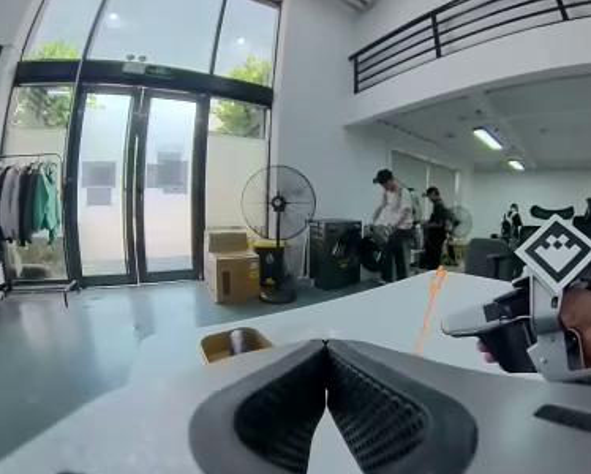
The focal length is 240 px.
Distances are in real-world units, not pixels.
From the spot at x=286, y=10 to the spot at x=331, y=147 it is 8 ft.
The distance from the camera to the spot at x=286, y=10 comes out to 10 ft.
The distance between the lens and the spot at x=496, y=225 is 16 ft.
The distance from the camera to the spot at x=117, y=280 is 9 ft.
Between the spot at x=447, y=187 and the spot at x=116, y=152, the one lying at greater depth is the spot at x=447, y=187.
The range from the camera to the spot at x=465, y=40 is 6 ft.
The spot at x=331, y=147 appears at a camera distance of 12 ft.
